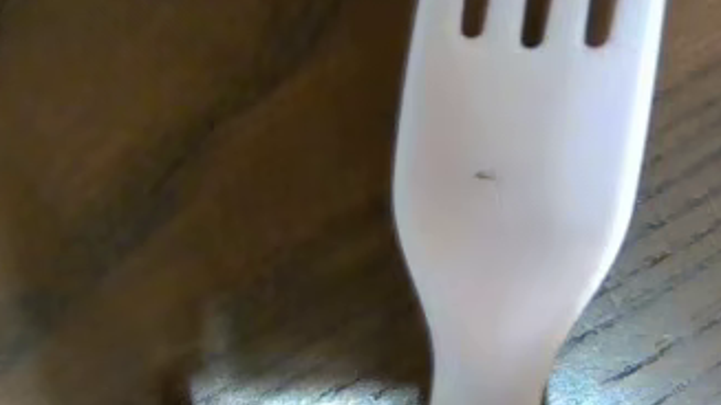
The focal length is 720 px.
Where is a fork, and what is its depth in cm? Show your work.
Pixel: (523, 117)
Edges: (393, 198), (625, 232)
Span in the image = sqrt((625 - 393)^2 + (232 - 198)^2) = 234 px
Physical span ≈ 2.7 cm
Distance from the camera = focal length * physical span / span in the image = 720 * 2.7 / 234 = 8.3 cm
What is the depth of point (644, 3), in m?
0.07
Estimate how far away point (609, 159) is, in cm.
7.9
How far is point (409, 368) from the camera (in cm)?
9.2
